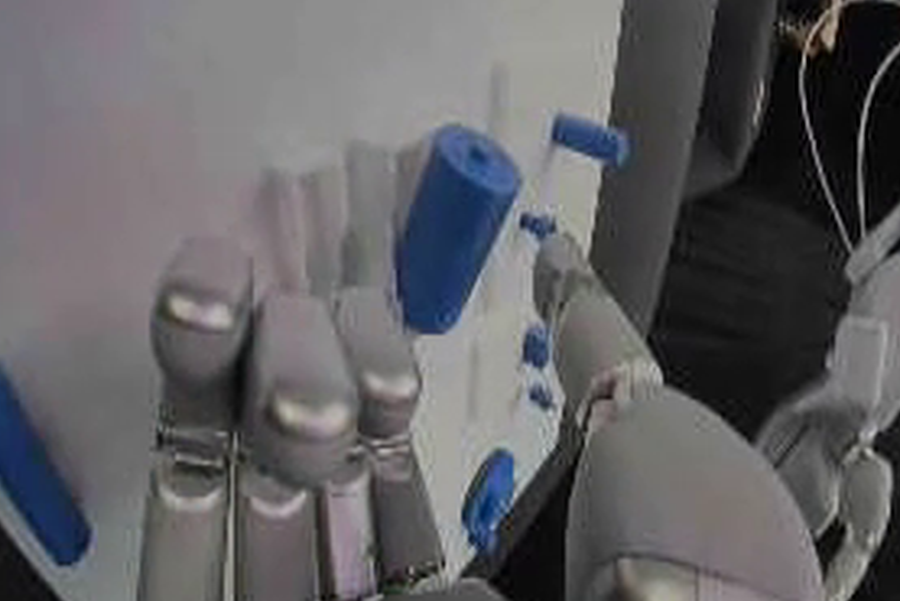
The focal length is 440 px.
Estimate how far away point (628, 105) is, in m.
0.34
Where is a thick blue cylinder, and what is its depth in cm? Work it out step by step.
Location: (459, 222)
Edge pixels: (405, 216), (493, 249)
Apparent span = sqrt((493 - 405)^2 + (249 - 216)^2) = 94 px
Actual span ≈ 3.4 cm
Depth = focal length * actual span / apparent span = 440 * 3.4 / 94 = 15.9 cm
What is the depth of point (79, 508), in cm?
10.3
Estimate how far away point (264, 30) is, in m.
0.11
